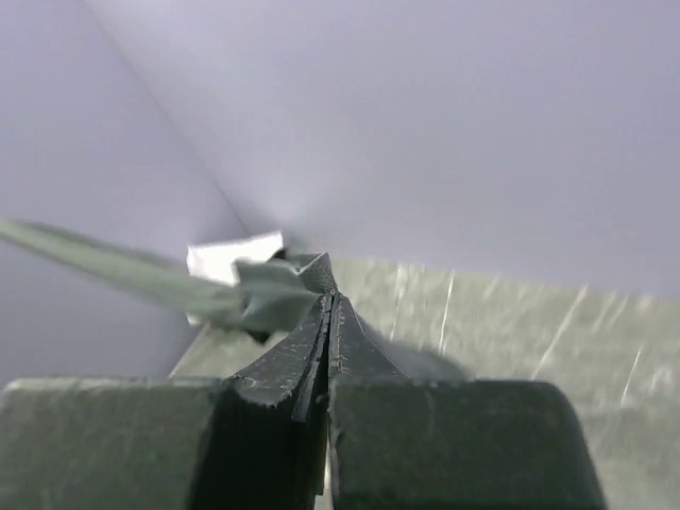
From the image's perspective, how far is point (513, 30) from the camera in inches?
19.54

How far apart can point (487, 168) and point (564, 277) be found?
0.26m

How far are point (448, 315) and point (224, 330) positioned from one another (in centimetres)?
52.5

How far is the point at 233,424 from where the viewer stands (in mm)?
39

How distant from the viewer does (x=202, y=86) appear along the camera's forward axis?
81.5cm

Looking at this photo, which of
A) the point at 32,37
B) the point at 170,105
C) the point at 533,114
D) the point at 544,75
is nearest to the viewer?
the point at 544,75

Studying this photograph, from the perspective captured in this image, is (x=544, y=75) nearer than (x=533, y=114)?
Yes

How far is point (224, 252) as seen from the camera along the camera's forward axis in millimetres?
1001

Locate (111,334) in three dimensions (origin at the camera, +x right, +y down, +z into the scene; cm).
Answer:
(-49.9, 17.0, 86.9)

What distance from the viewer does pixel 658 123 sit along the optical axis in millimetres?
499

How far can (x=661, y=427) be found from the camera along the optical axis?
0.56m

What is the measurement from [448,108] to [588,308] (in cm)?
41.4

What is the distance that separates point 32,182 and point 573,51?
86.6cm

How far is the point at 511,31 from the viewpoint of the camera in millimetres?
497

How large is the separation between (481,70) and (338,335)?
1.794 ft

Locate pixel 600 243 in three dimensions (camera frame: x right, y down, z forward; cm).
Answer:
(40.2, -1.5, 66.1)

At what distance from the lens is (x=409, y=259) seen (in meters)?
0.92

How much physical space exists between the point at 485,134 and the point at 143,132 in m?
0.70

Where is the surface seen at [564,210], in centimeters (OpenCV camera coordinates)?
(33.7, -6.6, 64.9)

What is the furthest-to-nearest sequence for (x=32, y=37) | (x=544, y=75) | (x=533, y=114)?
(x=32, y=37)
(x=533, y=114)
(x=544, y=75)

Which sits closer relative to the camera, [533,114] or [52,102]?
[533,114]

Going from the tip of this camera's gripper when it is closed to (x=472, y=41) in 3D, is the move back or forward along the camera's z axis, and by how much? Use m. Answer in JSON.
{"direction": "forward", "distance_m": 0.378}

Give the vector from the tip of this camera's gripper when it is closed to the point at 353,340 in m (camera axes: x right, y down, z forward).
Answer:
(0.006, 0.002, -0.050)

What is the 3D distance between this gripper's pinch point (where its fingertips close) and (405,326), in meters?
0.69

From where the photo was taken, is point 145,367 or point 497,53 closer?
point 497,53

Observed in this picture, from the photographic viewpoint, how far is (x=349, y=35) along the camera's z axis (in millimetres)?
598

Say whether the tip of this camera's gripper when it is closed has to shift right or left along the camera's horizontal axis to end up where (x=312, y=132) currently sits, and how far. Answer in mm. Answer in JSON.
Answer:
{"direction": "left", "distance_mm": 62}
